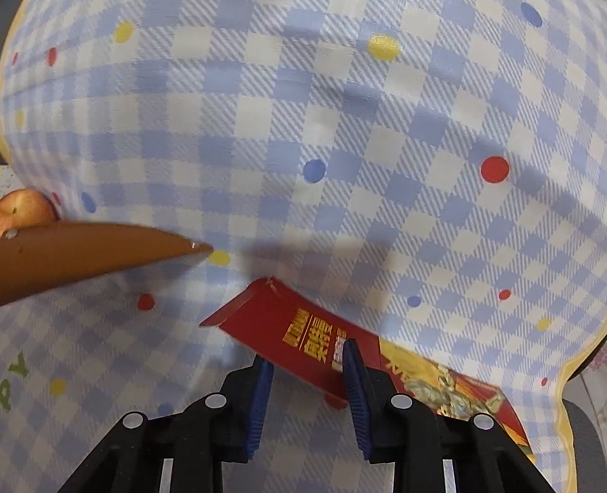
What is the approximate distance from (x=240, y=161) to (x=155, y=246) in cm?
6.3

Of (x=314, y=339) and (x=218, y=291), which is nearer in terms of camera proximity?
(x=314, y=339)

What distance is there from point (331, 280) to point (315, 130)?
0.085 metres

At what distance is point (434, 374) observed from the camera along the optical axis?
15.4 centimetres

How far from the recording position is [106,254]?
10.5 cm

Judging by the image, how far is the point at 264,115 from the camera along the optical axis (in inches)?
4.18

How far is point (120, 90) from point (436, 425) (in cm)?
17.0

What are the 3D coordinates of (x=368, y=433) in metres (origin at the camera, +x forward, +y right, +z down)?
(0.064, 0.018, 0.052)

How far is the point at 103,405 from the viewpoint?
9.9cm

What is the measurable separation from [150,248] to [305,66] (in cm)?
11.2

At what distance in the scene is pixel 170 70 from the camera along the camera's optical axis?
0.286 ft

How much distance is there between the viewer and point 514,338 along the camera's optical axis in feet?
0.512

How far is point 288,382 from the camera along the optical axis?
13.2 centimetres

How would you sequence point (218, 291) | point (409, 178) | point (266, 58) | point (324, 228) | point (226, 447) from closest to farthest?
point (226, 447), point (266, 58), point (409, 178), point (324, 228), point (218, 291)

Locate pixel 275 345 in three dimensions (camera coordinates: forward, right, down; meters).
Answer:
(0.114, -0.012, 0.042)

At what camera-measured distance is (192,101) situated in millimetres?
97

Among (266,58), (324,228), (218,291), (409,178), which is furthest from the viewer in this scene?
(218,291)

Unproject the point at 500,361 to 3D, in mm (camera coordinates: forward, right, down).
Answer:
(164, 156, 85)

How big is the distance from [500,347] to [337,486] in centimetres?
15.5

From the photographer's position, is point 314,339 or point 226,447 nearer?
point 226,447

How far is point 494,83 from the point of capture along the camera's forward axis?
85mm

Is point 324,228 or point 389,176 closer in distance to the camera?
point 389,176

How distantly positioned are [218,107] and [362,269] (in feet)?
0.365
